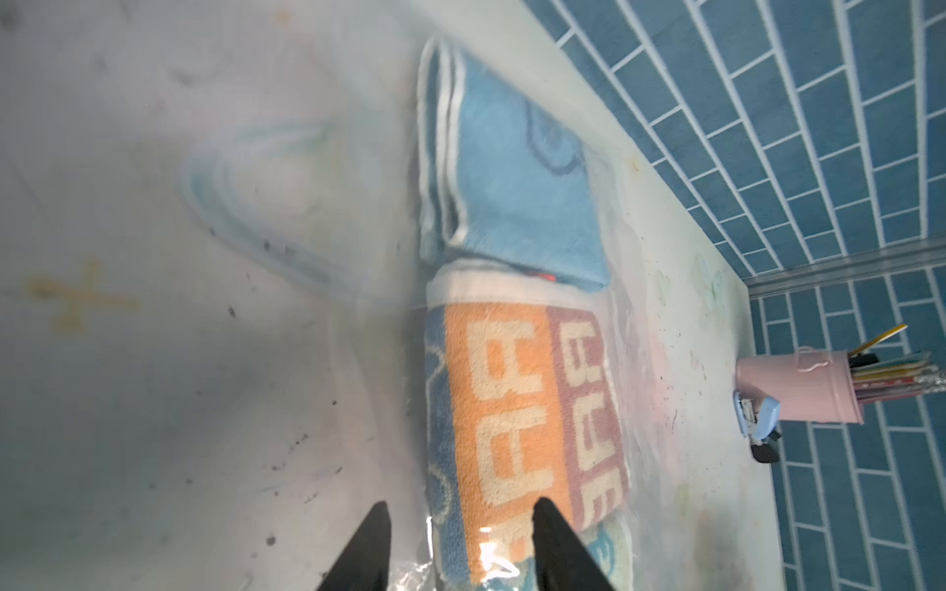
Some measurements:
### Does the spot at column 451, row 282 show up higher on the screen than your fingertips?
yes

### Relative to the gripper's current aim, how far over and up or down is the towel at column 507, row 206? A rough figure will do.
26 mm right, 55 mm up

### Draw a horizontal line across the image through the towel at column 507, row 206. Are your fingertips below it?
yes

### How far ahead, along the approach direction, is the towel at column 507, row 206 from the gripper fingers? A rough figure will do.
134 mm

